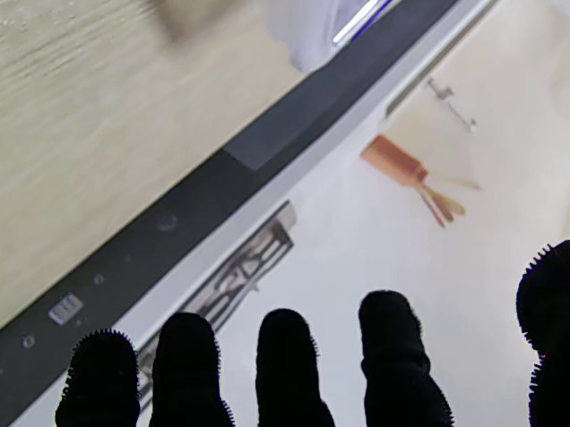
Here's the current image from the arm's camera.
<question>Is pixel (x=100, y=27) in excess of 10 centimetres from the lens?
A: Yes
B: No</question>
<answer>A</answer>
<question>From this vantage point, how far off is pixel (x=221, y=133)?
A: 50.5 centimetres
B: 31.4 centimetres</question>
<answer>A</answer>
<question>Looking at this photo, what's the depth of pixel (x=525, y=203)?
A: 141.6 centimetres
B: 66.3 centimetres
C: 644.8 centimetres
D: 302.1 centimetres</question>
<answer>B</answer>
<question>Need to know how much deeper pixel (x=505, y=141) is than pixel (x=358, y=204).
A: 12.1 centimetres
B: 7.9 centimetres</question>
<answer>A</answer>
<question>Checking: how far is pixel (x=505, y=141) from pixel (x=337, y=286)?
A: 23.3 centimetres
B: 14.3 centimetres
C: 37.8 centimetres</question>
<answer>C</answer>
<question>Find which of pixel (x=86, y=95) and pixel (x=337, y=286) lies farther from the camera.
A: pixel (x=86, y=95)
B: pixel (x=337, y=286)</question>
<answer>B</answer>
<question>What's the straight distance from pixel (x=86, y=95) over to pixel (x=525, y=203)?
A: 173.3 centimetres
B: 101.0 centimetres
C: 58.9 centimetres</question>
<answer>C</answer>
